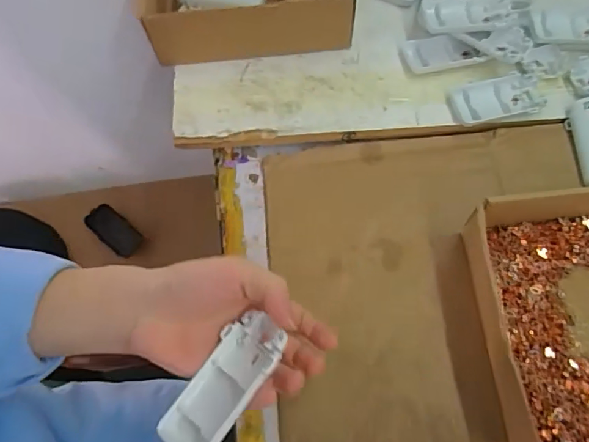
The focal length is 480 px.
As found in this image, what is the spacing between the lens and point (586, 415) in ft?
1.138

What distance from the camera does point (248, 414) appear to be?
395mm

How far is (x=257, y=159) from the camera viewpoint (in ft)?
1.596

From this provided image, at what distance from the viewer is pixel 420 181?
1.494 feet

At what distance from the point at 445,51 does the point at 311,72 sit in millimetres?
148

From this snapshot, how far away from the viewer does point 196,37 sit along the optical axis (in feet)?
1.529

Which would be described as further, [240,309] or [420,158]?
[420,158]

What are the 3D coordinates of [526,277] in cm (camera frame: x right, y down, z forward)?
(19.7, 4.8, 39.3)

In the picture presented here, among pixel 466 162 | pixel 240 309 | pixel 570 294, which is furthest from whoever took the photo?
pixel 466 162

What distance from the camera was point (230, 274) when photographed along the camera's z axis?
0.312m

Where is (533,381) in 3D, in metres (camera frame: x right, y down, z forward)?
(0.180, 0.120, 0.352)

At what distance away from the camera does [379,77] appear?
48.7 cm

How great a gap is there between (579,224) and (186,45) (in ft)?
1.336

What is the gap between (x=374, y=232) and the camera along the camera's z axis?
43.6 centimetres

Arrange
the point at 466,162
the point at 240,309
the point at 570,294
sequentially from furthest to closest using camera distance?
the point at 466,162, the point at 570,294, the point at 240,309

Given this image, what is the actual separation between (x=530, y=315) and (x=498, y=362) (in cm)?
6.8

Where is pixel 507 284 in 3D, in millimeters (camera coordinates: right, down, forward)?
(178, 53, 388)

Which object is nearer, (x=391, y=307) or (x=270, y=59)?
(x=391, y=307)

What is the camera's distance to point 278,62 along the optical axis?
0.498 metres

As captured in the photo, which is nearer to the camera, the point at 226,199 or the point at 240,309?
the point at 240,309

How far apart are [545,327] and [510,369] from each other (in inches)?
2.94

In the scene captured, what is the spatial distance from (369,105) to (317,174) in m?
0.090

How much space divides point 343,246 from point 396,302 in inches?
2.72
